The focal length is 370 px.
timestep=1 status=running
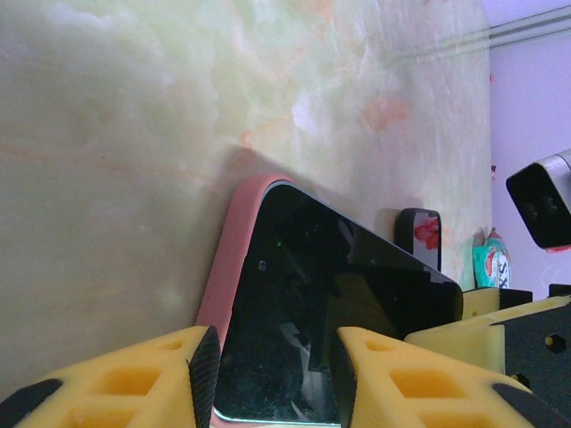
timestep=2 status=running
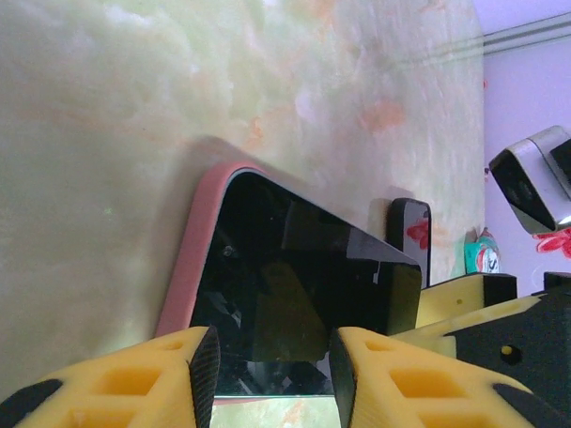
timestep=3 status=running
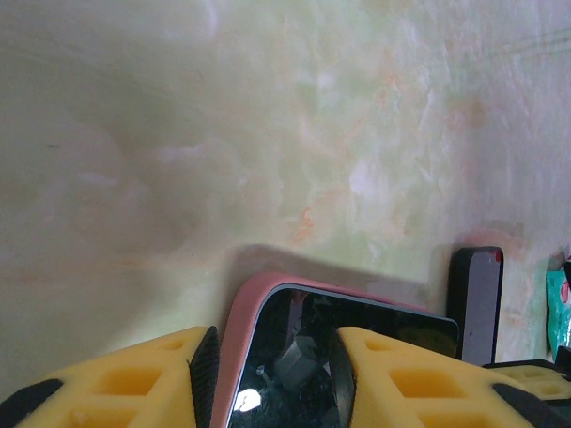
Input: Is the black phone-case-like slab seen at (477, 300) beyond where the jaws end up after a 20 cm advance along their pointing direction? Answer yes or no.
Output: No.
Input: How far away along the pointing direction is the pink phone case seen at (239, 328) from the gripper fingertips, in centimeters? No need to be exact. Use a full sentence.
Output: The axial distance from the jaws to the pink phone case seen at (239, 328) is 1 cm.
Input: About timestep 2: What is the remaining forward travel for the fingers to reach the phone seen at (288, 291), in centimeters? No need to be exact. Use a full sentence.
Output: In the gripper's forward direction, the gap from the tips to the phone seen at (288, 291) measures 3 cm.
